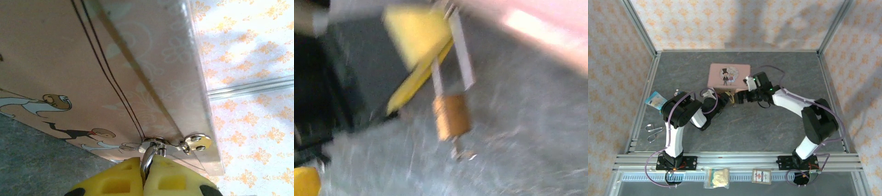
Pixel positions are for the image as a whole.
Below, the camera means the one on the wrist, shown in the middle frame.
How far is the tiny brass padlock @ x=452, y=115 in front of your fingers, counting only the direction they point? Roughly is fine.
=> 6 cm.
